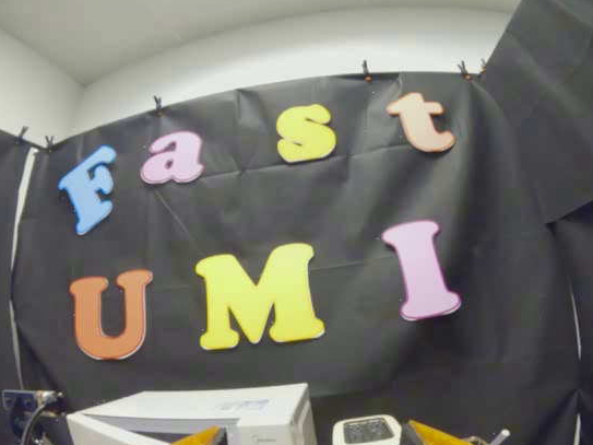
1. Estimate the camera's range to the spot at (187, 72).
Estimated at 1.665 m.
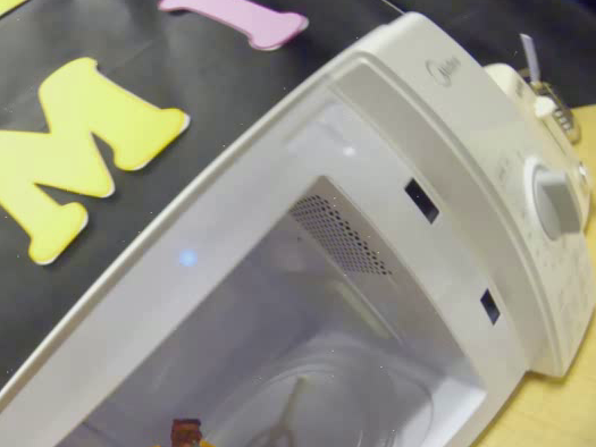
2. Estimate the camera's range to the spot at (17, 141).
Estimated at 0.467 m.
